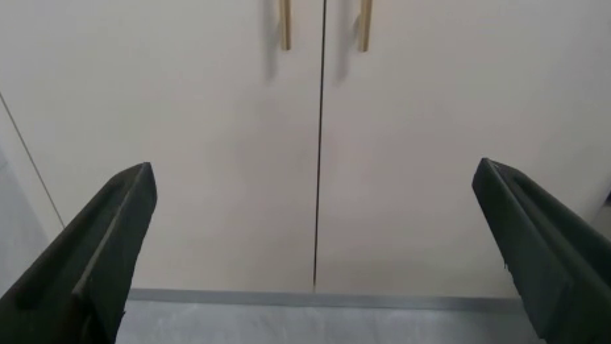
Q: Can you tell me which is farther away, the spot at (169, 249) or the spot at (167, 301)?
A: the spot at (167, 301) B: the spot at (169, 249)
A: A
Q: Farther one, the spot at (518, 13) or the spot at (572, 123)?
A: the spot at (518, 13) B: the spot at (572, 123)
A: B
Q: How far do you reckon the spot at (572, 123) is from the spot at (518, 13)?
A: 0.17 metres B: 0.10 metres C: 0.28 metres D: 0.06 metres
A: A
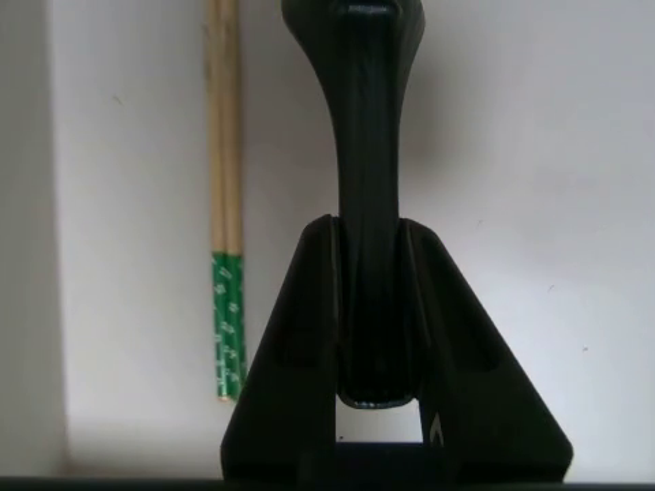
Q: Can you tell me which is farther away, the spot at (204, 367) or the spot at (6, 60)?
A: the spot at (204, 367) B: the spot at (6, 60)
A: A
Q: How far do you reckon the spot at (479, 269) is from the spot at (190, 81)?
A: 0.08 metres B: 0.15 metres
A: B
